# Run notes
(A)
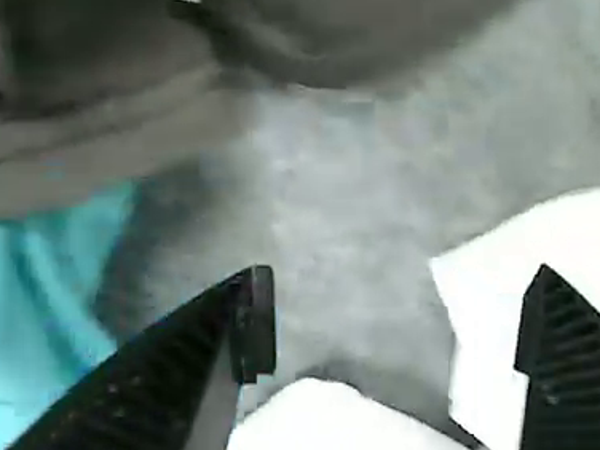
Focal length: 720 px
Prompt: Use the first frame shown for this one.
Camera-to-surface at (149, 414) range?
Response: About 9.5 cm

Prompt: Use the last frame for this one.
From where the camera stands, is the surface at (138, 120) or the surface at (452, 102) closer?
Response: The surface at (138, 120)

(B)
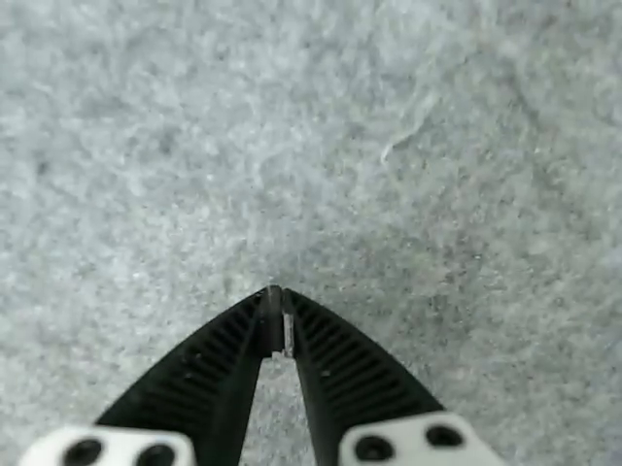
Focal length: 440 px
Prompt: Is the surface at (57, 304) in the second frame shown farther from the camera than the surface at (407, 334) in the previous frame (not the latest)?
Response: No

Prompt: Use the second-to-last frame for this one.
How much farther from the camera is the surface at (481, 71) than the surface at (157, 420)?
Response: About 9.4 cm

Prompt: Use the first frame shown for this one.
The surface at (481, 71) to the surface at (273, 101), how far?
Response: About 5.5 cm

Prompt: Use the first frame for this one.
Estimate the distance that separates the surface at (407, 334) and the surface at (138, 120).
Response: About 10.6 cm

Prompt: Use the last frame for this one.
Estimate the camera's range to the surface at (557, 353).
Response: About 13.5 cm

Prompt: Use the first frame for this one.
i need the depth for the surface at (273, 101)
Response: About 18.7 cm

